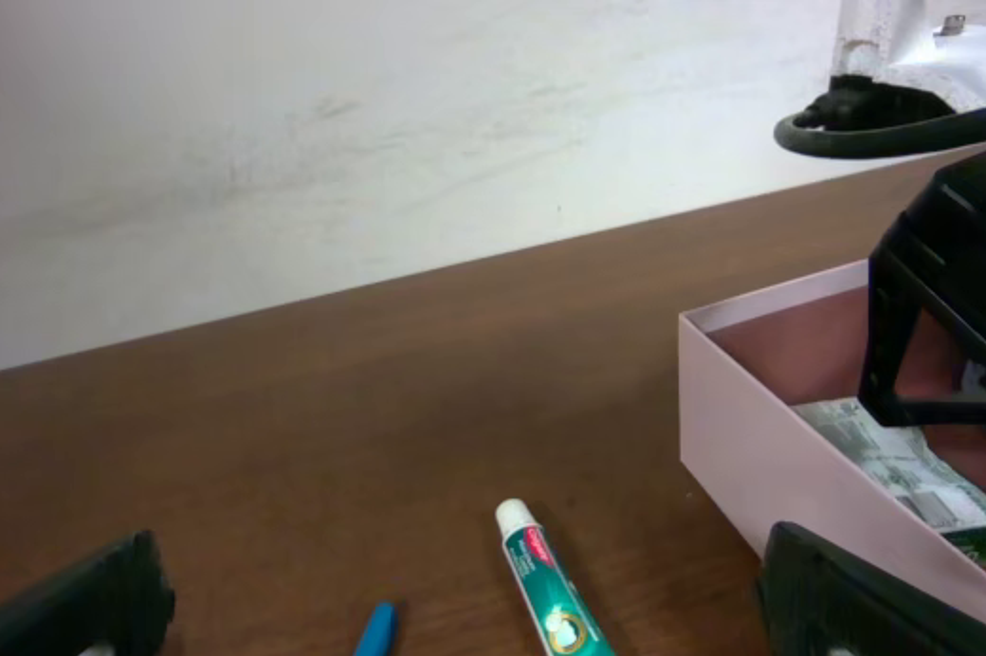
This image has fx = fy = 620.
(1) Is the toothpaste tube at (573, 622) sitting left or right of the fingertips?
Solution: right
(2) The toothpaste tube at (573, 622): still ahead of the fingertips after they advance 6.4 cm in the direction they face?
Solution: yep
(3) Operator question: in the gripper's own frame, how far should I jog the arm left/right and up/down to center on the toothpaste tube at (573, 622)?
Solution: 4.2 cm right; 13.5 cm down
